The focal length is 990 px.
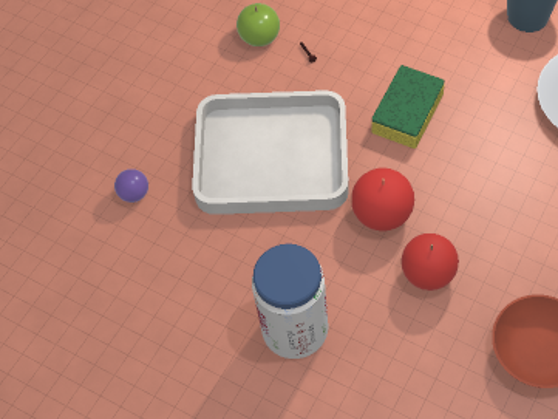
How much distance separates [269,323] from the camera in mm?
1102

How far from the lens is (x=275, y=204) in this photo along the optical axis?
1265 mm

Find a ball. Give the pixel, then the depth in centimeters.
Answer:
(132,186), 127.1 centimeters

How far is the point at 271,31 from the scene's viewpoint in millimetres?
1384

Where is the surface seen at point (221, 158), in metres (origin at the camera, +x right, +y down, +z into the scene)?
(-0.075, -0.068, 1.325)

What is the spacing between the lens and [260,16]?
1.377 m

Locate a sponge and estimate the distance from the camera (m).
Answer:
(407, 107), 1.307 m

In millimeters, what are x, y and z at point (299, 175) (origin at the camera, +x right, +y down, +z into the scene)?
(27, -45, 1302)

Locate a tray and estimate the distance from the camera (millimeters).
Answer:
(271, 152), 1324 millimeters

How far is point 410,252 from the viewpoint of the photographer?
117.4 centimetres

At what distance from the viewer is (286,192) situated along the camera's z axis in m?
1.291

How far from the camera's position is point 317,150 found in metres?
1.320

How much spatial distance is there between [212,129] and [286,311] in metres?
0.374

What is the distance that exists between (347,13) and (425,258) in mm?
452

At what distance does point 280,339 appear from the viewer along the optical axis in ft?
3.696
